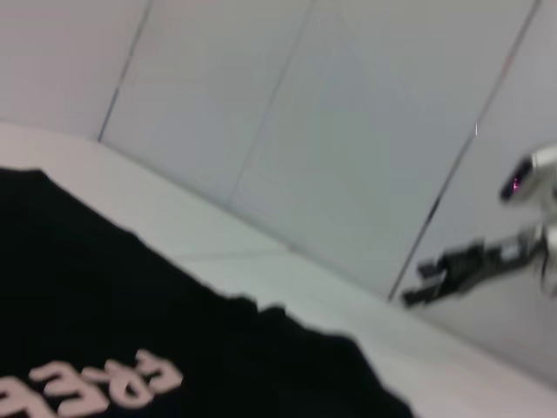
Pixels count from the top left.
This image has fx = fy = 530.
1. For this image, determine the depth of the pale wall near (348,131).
About 96.9 centimeters.
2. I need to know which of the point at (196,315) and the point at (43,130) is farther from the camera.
The point at (43,130).
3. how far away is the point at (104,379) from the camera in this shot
About 37.8 centimeters.
